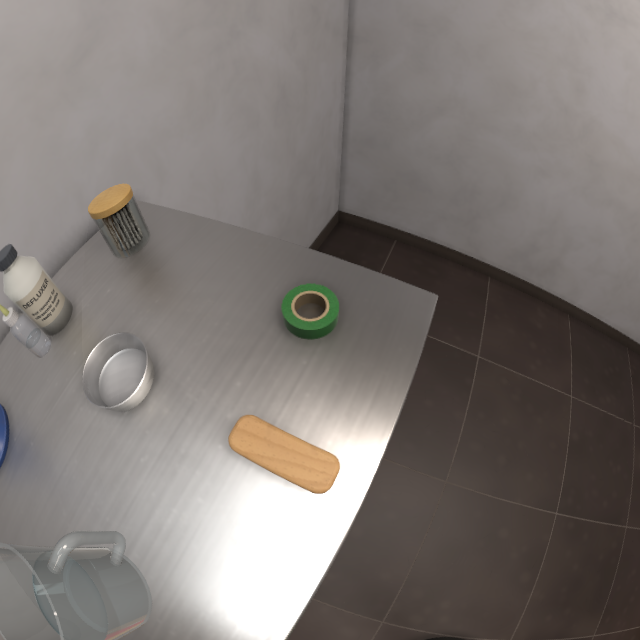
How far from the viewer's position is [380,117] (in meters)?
1.177

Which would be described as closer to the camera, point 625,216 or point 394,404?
point 394,404

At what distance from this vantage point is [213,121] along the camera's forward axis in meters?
0.601

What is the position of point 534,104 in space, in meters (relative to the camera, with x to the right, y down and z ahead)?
(0.866, -0.870, 0.785)

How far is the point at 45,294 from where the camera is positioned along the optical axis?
0.280 meters

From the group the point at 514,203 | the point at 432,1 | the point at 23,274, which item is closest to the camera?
the point at 23,274

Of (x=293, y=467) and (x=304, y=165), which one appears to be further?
(x=304, y=165)

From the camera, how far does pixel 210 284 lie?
1.203 feet

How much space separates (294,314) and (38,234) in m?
0.463

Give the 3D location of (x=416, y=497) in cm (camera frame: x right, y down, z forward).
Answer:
(35.6, 65.5, 94.9)

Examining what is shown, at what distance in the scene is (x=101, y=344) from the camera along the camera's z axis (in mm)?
284

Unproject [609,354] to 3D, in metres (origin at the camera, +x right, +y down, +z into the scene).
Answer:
(1.796, 0.214, 1.264)

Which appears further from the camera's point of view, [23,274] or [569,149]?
[569,149]

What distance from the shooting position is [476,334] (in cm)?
134.8

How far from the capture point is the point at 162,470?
239 mm

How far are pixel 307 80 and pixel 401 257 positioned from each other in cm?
105.6

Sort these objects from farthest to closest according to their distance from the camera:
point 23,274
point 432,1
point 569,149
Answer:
point 569,149 > point 432,1 > point 23,274

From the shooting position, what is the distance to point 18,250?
30.8 cm

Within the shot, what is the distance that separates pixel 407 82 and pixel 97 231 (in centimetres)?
128.3

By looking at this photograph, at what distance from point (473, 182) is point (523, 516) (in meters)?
1.503

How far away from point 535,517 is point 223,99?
1.795m

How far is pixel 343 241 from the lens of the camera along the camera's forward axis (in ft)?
5.553

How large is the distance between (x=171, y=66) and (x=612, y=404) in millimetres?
2278
